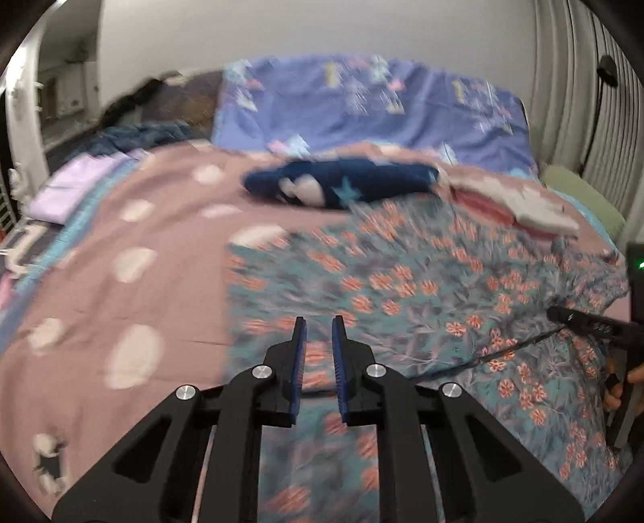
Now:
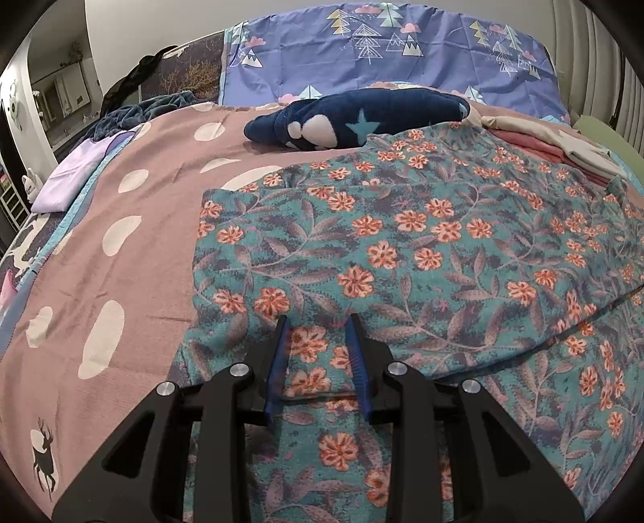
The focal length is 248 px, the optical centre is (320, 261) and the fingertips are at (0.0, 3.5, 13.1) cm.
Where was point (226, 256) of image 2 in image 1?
[252, 299]
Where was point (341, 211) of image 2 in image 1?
[333, 272]
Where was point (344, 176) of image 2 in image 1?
[334, 244]
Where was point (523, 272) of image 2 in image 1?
[458, 317]
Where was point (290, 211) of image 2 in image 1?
[298, 270]
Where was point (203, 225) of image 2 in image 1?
[233, 274]
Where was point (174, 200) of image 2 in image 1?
[188, 242]
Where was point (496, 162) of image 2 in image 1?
[452, 232]
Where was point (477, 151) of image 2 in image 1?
[438, 223]
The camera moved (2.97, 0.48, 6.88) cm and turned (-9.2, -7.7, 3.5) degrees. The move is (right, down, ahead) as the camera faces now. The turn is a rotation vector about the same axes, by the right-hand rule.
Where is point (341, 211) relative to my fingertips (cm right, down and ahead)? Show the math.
Match in image 1: (333, 272)
Lens distortion: small
With the camera's turn undone = (333, 272) rotated by (9.2, 7.7, -3.5) degrees = (367, 230)
Disparity in x = 367 - 341 = 26 px
Pixels from centre = 367 - 320 = 47 px
Depth = (focal length × move right - pixels from centre × move ahead) / disparity = (248 × 2.97 - 47 × 6.88) / 26 = (736.56 - 323.36) / 26 = 413.2 / 26 = 15.9 cm
Right of the camera = (x - centre x) × depth / focal length = (341 - 320) × 15.9 / 248 = 1.3 cm
Down from the camera = (y - centre y) × depth / focal length = (211 - 261) × 15.9 / 248 = -3.2 cm
From the fingertips = (right, down, depth) - fingertips = (1.3, -3.2, 15.9) - (0.0, 3.5, 13.1) = (1.3, -6.7, 2.8) cm
Would the fingertips close on that exact spot? no
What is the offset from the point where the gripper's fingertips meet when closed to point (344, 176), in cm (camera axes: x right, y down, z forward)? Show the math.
Match in image 1: (334, 244)
Lens distortion: too large to triangulate
Estimated depth ≈ 18.9 cm
Right of the camera ≈ 1.9 cm
Down from the camera ≈ -6.7 cm
From the fingertips = (right, down, depth) - fingertips = (1.9, -6.7, 18.9) - (0.0, 3.5, 13.1) = (1.9, -10.2, 5.8) cm
Would the fingertips close on that exact spot? no
